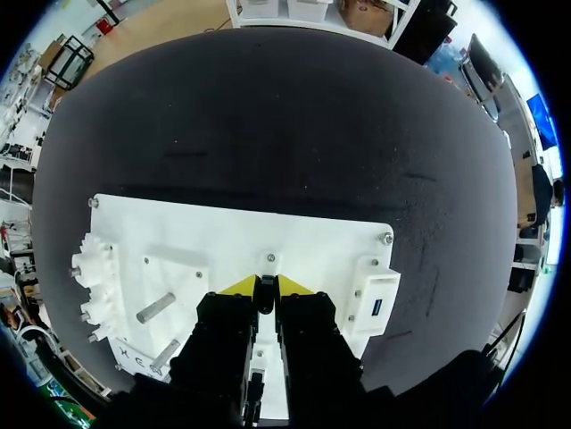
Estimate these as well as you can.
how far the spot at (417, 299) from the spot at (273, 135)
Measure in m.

Measured in 3D, the distance from the spot at (417, 299) to the spot at (273, 135) is 0.205 m.

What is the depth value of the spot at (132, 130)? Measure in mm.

The camera sees the spot at (132, 130) at a depth of 144 mm.

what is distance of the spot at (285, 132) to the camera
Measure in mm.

The spot at (285, 132) sits 140 mm from the camera.

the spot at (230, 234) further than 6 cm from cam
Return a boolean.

True

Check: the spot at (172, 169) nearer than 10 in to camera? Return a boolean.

True

